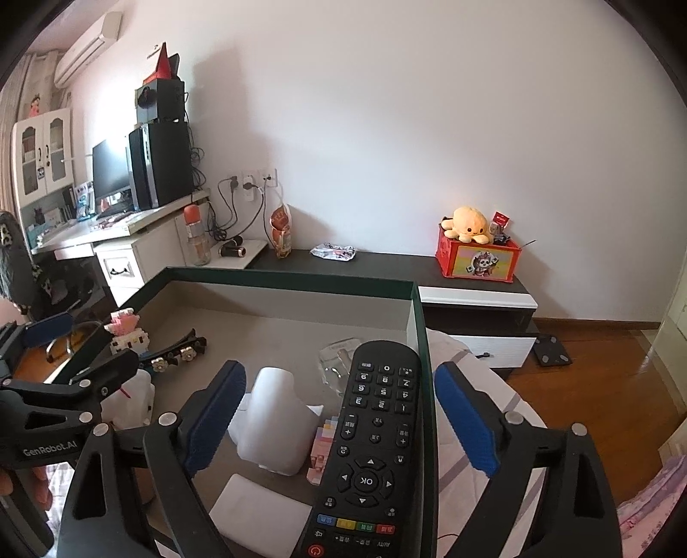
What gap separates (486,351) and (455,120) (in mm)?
950

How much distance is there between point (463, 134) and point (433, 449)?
1159 mm

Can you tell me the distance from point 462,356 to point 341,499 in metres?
0.172

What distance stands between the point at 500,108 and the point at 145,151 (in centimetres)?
146.3

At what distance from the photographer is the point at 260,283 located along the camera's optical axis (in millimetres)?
253

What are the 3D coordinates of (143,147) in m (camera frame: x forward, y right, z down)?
(0.710, -0.770, -0.577)

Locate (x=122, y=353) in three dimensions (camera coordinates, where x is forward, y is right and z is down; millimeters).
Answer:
(114, -127, 35)

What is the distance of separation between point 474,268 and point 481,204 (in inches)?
12.50

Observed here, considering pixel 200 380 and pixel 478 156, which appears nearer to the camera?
pixel 200 380

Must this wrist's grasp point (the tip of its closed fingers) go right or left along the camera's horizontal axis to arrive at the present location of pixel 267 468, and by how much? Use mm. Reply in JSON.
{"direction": "left", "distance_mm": 39}

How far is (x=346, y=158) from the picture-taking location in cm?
99.6

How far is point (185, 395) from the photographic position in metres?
0.181

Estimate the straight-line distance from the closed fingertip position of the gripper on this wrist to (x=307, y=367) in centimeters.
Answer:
9.3

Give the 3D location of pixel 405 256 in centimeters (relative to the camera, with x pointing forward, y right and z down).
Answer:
(114.9, 29.7, -16.8)

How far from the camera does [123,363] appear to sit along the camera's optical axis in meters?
0.112

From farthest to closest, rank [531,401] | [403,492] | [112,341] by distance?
[531,401] → [112,341] → [403,492]

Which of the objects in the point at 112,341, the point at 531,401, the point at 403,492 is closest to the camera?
the point at 403,492

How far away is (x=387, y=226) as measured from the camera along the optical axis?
112.6 centimetres

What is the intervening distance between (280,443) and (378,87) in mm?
1162

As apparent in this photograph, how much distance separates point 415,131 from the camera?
896 mm

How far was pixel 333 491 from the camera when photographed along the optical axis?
0.098m

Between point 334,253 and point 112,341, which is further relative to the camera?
point 334,253

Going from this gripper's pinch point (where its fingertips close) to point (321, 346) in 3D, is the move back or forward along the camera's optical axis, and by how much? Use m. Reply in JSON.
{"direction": "forward", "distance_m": 0.107}

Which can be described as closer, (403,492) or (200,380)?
(403,492)

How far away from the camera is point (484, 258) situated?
0.917 metres

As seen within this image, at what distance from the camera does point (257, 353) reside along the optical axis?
0.747 ft

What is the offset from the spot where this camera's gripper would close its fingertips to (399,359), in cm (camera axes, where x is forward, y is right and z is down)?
(3.5, 3.8, 0.5)
